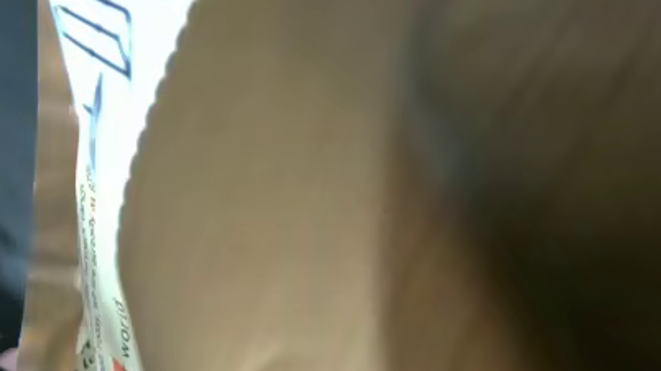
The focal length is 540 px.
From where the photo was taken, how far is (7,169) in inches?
9.39

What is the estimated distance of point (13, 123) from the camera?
0.778 feet

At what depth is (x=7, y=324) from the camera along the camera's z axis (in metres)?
0.234

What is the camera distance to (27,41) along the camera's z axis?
23.5 cm
